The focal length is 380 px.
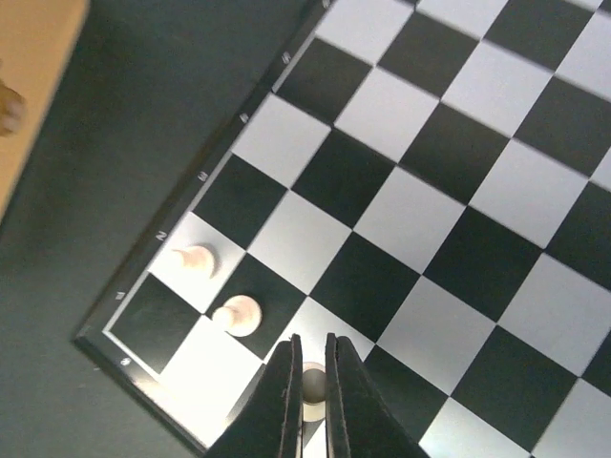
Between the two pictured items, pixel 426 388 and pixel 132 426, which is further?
pixel 132 426

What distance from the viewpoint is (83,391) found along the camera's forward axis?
0.568 feet

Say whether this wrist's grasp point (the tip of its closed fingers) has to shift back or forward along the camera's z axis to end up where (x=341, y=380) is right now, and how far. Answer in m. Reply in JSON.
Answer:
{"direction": "back", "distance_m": 0.026}

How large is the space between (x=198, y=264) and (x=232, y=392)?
2.06 inches

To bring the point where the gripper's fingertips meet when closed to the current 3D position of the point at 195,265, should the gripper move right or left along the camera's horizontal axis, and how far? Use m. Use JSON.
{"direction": "left", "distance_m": 0.044}

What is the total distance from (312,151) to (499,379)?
112mm

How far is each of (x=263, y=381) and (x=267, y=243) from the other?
88 mm

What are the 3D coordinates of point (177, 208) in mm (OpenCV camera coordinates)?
(-55, -10, 164)

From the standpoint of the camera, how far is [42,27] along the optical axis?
0.612ft

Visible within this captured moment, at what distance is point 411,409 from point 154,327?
0.351 feet

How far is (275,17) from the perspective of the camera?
0.188 m

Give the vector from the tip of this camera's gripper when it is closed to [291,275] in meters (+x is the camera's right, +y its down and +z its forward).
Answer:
(-0.007, -0.015, 0.055)

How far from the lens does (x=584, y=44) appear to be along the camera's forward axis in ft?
0.480

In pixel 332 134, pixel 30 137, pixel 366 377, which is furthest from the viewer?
pixel 30 137

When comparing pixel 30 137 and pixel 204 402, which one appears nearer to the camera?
pixel 204 402

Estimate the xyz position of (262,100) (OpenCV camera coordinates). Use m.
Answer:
(-0.018, -0.057, 0.165)

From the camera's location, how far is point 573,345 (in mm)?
130

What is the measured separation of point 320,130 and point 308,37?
0.045 metres

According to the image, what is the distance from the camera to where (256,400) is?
0.062 meters

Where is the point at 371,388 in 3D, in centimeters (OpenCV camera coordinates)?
(1.2, 2.8, 6.6)

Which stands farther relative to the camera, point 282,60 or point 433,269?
point 282,60

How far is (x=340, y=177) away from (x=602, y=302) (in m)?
0.105

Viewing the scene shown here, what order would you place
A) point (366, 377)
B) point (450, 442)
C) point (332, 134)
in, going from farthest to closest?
point (332, 134) > point (450, 442) > point (366, 377)

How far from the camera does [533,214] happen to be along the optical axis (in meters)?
0.139

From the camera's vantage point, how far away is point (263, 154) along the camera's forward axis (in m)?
0.161

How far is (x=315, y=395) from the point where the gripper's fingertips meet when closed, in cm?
1.0

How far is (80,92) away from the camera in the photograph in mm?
201
